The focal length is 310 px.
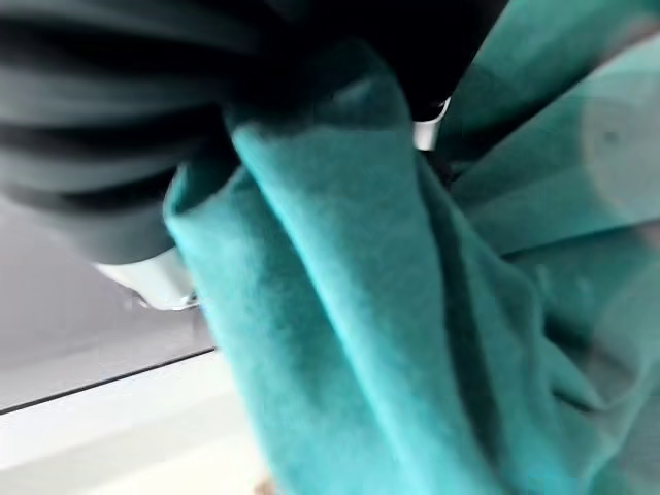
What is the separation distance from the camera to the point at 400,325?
59 millimetres

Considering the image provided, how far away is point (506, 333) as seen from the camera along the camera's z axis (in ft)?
0.22

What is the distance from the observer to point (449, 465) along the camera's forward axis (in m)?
0.06

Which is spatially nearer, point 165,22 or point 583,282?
point 165,22

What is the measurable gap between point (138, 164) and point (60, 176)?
14 mm

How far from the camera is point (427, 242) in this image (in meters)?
0.06

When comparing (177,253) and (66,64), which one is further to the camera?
(177,253)

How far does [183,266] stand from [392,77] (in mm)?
86

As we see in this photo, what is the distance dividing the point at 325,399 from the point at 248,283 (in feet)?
0.10

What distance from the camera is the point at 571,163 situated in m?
0.09

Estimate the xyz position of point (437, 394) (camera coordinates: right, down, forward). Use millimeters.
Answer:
(23, 26, 60)

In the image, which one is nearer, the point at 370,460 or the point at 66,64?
the point at 66,64

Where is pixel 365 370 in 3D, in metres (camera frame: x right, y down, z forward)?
(0.009, 0.022, 0.062)

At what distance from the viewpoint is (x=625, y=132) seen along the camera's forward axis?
8.2 cm

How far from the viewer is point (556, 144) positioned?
0.09 meters

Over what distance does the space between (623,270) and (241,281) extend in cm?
9.7

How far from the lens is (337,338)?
0.229ft

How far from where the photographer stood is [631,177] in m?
0.08

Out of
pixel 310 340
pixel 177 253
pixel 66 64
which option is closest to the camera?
pixel 66 64

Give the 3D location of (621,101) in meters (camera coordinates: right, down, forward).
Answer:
(0.080, -0.042, 0.081)

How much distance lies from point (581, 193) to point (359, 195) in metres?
0.07

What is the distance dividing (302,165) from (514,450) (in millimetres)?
74

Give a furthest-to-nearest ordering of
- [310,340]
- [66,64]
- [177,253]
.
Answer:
[177,253]
[310,340]
[66,64]
